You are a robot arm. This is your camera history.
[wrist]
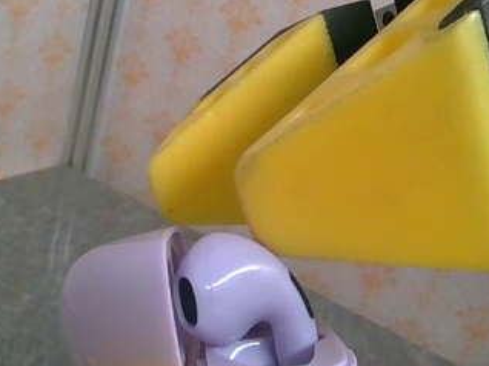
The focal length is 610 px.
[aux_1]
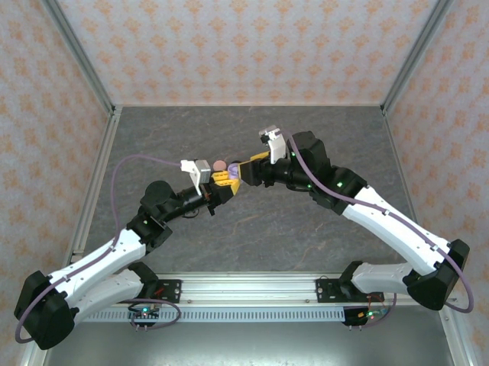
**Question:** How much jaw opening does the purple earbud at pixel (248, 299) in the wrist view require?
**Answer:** About 12mm.

